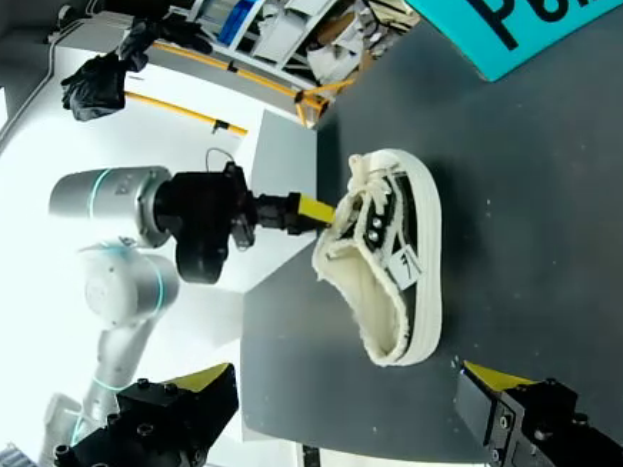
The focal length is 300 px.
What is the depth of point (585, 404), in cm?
16.1
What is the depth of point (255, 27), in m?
1.77
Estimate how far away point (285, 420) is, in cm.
51.0
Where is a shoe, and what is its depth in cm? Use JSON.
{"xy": [390, 280], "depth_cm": 27.9}
